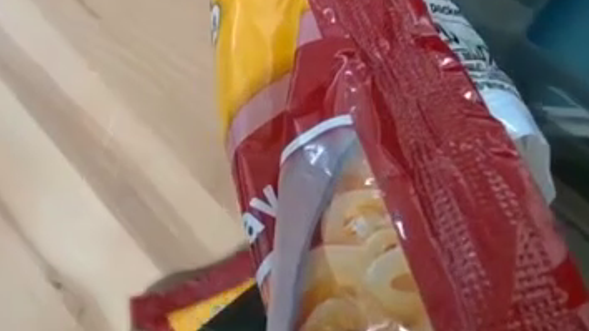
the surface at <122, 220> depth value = 30.3cm
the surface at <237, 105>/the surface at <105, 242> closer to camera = The surface at <237, 105>
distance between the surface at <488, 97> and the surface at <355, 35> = 2.2cm
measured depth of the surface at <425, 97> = 7.4cm
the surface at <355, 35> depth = 8.3cm
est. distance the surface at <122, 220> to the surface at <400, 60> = 25.4cm
